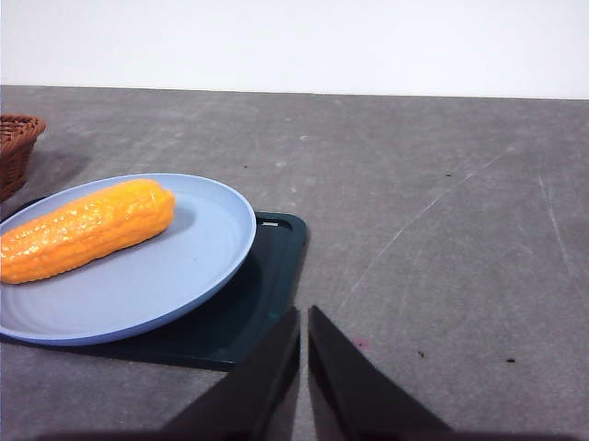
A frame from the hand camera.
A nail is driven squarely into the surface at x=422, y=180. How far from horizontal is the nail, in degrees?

90 degrees

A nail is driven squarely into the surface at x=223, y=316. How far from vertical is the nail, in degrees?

1 degree

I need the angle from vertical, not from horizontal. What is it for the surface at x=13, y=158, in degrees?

30 degrees

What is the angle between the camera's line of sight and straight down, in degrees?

56 degrees

